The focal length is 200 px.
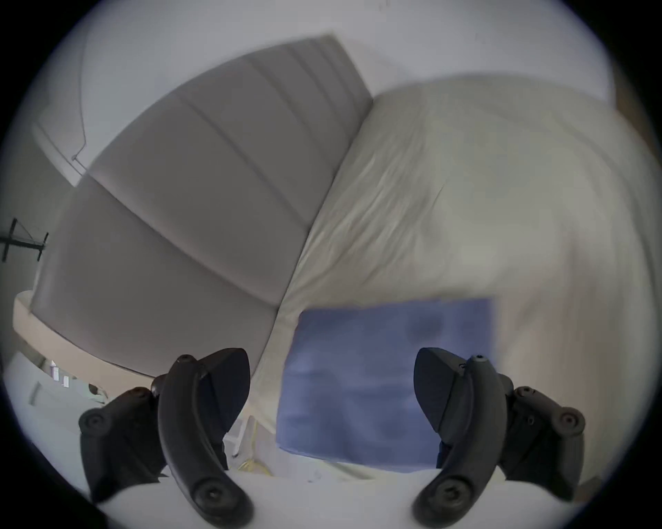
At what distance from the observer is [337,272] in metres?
0.295

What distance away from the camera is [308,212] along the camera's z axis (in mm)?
361

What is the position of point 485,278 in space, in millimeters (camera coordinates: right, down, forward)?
(173, 14, 176)

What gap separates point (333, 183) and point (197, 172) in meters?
0.293

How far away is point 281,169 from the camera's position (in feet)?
0.975

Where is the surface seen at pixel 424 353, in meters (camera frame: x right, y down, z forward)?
(0.050, 0.047, 0.091)

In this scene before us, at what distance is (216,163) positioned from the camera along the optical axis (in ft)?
0.682

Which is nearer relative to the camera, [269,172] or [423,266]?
[423,266]

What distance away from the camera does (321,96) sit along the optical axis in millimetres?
347

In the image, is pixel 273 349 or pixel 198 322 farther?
pixel 273 349

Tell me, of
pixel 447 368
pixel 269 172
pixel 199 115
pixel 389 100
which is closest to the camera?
pixel 447 368

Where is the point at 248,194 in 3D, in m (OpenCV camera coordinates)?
(-0.120, -0.103, 0.256)

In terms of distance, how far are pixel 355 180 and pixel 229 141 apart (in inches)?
10.18

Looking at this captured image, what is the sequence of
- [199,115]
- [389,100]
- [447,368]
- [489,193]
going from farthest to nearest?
[389,100]
[489,193]
[199,115]
[447,368]

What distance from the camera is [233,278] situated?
9.94 inches

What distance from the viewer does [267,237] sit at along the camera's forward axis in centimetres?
29.4

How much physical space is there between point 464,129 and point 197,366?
529 mm

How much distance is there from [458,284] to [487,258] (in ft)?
0.163

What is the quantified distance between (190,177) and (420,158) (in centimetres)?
38.2

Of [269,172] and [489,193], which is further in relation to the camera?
[269,172]

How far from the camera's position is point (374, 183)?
350 mm

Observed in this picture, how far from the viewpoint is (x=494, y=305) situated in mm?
158

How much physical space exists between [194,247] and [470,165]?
43.1 centimetres
